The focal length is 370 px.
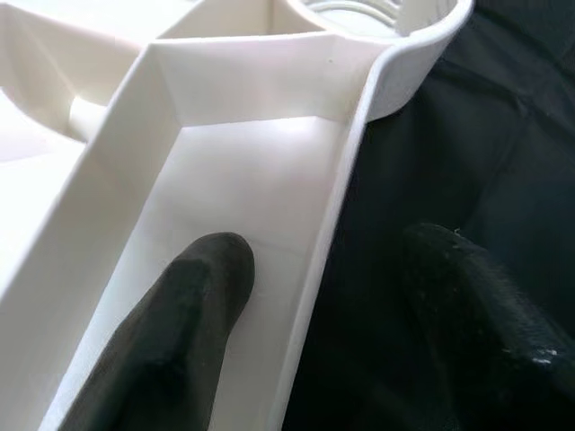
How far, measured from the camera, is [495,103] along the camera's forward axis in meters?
0.145

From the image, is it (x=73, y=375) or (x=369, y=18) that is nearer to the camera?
(x=73, y=375)

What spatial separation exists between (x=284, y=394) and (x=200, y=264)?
0.095ft

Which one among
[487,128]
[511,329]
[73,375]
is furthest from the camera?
[487,128]

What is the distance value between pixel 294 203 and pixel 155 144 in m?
0.050

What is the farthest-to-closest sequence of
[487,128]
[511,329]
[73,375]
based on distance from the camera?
1. [487,128]
2. [73,375]
3. [511,329]

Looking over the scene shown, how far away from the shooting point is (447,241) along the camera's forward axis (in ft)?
0.266

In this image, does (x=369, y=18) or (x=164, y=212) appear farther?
(x=369, y=18)

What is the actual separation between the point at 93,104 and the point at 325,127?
0.087 meters

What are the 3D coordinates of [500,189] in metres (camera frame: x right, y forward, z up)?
(0.074, 0.128, 0.010)

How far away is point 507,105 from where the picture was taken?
5.69 inches

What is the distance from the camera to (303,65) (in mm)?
113

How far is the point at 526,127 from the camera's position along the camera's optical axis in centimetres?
14.0

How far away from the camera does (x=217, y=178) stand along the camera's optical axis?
0.129m

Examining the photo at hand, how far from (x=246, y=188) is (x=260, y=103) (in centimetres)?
3.1

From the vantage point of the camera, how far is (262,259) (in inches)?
4.48

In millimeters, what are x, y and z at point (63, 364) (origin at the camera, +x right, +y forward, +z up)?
(-61, 97, -40)

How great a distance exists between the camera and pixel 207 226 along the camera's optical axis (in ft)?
0.397

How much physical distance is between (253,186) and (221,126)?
2.8 cm

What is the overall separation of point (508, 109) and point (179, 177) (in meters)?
0.130

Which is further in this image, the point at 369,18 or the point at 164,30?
the point at 369,18

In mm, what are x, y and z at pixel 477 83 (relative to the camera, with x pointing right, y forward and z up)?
(77, 149, 55)

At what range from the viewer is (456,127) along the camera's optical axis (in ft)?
0.458
